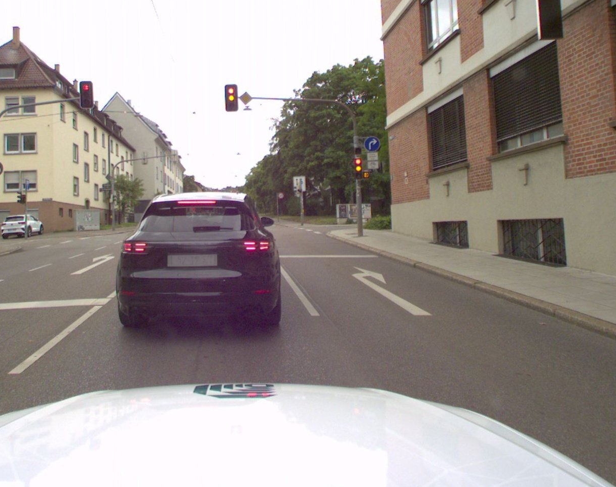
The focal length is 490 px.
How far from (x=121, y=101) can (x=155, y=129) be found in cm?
597

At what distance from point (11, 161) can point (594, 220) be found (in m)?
37.1

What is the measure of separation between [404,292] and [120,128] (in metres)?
59.2

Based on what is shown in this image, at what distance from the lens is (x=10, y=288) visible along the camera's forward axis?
898 centimetres

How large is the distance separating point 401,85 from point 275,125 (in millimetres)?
36435

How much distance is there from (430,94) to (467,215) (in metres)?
4.35

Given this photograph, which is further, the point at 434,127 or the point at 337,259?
the point at 434,127

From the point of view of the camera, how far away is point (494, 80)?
1280cm

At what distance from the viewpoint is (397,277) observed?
10296 millimetres

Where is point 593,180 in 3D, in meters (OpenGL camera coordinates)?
(4.92, 1.15, -9.62)

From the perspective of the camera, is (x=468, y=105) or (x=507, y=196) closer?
(x=507, y=196)

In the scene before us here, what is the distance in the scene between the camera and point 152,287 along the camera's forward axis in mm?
5283

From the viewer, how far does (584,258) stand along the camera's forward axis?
10028 millimetres

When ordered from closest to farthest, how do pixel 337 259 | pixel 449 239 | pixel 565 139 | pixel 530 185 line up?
pixel 565 139, pixel 530 185, pixel 337 259, pixel 449 239

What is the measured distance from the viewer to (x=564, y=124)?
33.7 ft

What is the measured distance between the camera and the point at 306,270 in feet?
36.4

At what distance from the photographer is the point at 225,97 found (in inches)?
731

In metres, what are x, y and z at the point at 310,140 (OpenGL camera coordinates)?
(-0.09, 9.08, -43.77)

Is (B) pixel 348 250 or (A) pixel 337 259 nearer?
(A) pixel 337 259

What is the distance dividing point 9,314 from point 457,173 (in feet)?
39.6

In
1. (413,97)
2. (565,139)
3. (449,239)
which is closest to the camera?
(565,139)

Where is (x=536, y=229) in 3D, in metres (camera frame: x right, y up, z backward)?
(4.75, 0.37, -11.55)

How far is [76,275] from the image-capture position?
33.6ft
